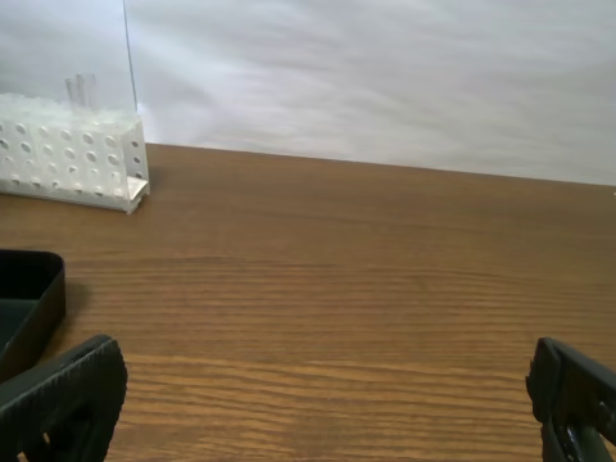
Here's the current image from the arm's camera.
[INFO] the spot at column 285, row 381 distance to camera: 28.9 cm
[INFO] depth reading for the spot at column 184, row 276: 37.4 cm
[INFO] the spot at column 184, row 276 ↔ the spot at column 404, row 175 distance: 36.3 cm
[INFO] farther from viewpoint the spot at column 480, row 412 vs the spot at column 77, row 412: The spot at column 480, row 412
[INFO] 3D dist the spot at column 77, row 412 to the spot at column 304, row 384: 22.4 cm
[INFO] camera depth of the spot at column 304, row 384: 28.9 cm
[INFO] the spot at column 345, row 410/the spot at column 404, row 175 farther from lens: The spot at column 404, row 175
